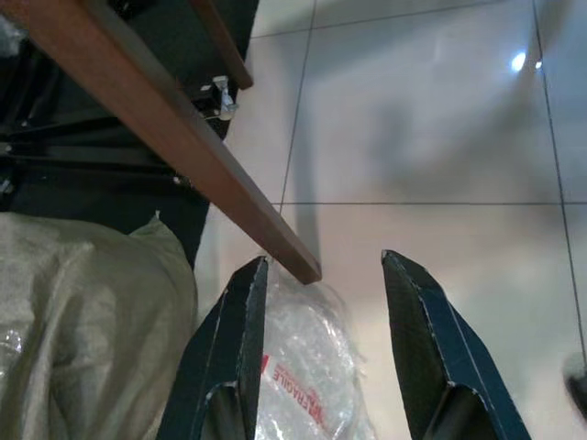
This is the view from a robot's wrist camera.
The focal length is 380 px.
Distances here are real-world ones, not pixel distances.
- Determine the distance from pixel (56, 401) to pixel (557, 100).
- Looks like 929 mm.
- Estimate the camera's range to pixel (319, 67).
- Roughly 897 mm from the viewpoint.
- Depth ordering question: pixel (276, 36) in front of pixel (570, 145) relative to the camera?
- no
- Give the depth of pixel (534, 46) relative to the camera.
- Looks like 782 mm.
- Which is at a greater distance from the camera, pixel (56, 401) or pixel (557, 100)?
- Pixel (557, 100), it's more distant.
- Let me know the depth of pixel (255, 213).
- Around 442 mm.
